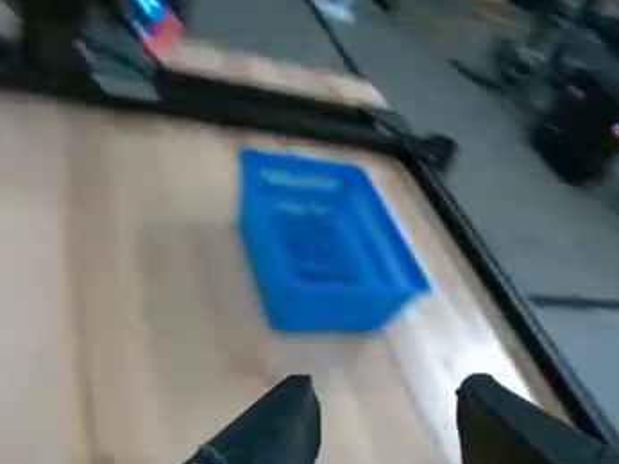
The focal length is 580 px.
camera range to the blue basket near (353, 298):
38.8 centimeters.
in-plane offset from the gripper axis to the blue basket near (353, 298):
0.3 centimeters to the left, 7.7 centimeters down.
